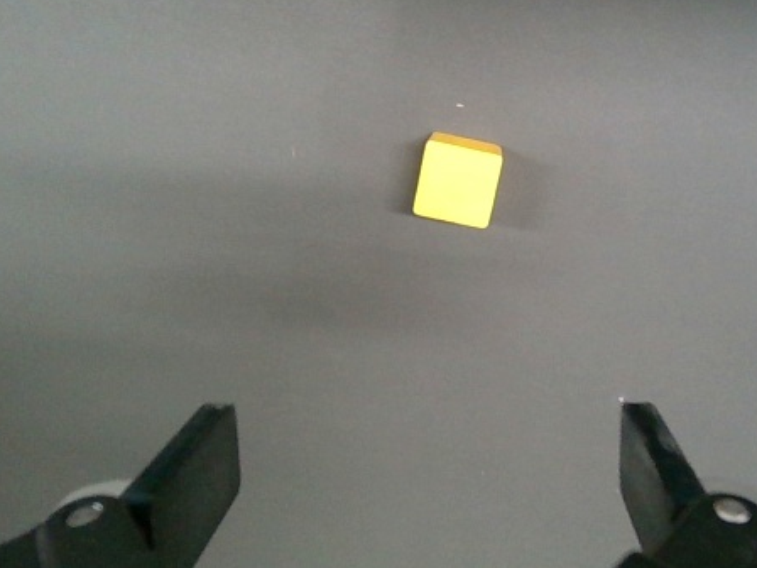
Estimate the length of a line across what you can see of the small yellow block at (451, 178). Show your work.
True size ≈ 4.9 cm
Edges: (421, 172), (496, 187)
Apparent size = √((496 - 421)² + (187 - 172)²) = 76 px
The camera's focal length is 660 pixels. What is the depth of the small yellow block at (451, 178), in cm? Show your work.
Distance = focal length · true size / apparent size = 660 · 4.9 / 76 = 42.6 cm
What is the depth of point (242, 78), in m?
0.463
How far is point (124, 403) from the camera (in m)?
0.519
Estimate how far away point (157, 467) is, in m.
0.123
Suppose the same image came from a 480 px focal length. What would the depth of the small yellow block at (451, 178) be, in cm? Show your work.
Distance = focal length · true size / apparent size = 480 · 4.9 / 76 = 30.9 cm
